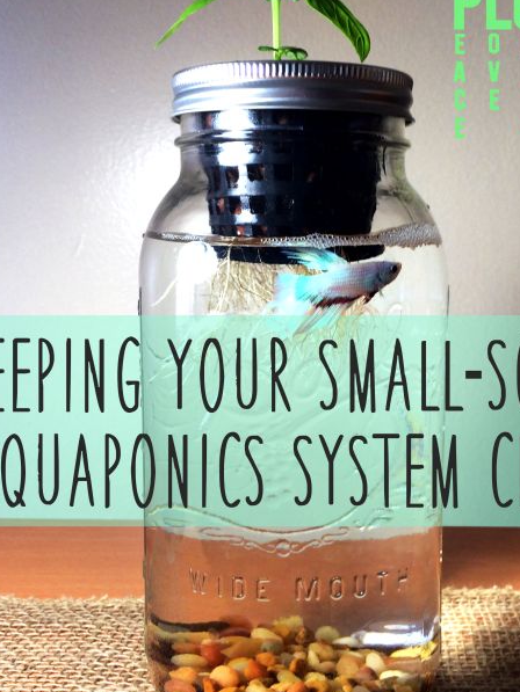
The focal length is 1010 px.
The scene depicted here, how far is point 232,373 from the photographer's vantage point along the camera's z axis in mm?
668

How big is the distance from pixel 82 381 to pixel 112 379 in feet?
0.12

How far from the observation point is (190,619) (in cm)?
61

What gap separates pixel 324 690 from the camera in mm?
553

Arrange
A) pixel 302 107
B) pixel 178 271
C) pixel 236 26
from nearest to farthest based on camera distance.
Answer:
1. pixel 302 107
2. pixel 178 271
3. pixel 236 26

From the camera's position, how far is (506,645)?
0.71m

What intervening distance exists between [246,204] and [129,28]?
442 millimetres

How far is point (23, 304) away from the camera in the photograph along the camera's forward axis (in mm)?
964

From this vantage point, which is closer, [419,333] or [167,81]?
[419,333]

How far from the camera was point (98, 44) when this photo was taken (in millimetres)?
909

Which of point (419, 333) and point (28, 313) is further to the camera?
point (28, 313)

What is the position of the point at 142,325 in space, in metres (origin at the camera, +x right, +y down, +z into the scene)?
(-0.08, -0.01, 0.66)

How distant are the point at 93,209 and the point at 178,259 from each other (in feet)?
1.22

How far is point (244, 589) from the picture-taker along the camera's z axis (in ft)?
2.08

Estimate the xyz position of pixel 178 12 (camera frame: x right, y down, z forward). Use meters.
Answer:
(-0.07, -0.30, 0.89)

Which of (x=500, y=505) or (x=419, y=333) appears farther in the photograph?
(x=500, y=505)

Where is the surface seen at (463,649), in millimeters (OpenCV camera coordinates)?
(141, 211, 704)

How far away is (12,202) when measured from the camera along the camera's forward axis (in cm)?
95

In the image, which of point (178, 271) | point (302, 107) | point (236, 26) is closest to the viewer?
point (302, 107)

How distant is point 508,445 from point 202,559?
0.42 m

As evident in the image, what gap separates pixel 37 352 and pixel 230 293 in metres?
0.43

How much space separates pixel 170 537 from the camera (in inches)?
25.4

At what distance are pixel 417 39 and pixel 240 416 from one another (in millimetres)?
414
